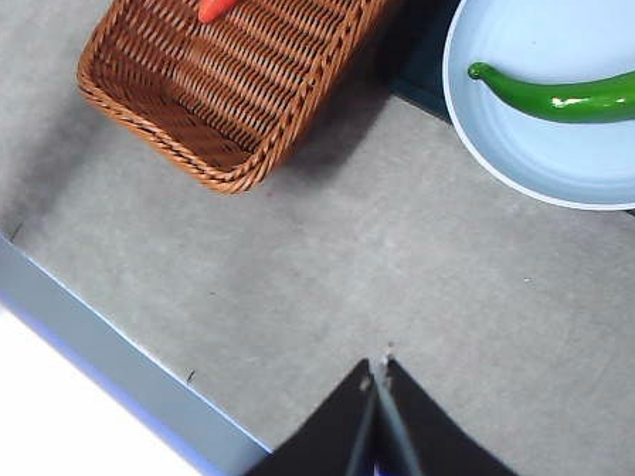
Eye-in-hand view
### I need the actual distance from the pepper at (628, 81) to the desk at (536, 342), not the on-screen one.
15.4 centimeters

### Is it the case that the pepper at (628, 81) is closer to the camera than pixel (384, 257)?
Yes

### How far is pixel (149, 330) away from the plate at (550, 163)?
30.7 centimeters

